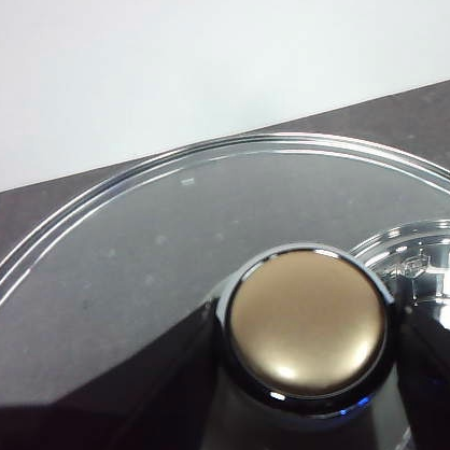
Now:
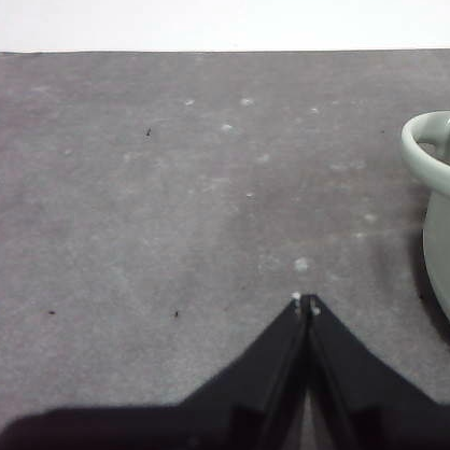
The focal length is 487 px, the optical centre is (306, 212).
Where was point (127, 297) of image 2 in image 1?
out of view
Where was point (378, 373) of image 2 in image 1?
on the gripper
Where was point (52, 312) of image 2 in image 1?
out of view
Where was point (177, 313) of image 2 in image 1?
out of view
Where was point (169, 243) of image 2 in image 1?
hidden
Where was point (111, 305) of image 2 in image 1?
out of view
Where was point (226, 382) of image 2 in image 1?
on the gripper
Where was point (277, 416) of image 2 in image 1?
on the gripper
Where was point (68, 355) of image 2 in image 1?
out of view
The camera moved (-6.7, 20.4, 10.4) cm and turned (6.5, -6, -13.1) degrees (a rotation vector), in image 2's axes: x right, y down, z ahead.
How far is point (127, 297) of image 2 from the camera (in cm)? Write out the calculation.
In image 1: out of view, so can't triangulate
Depth by eye: about 29.8 cm
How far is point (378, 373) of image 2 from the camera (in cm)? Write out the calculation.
In image 1: it moves with the camera, so can't triangulate
Depth by eye: about 8.9 cm
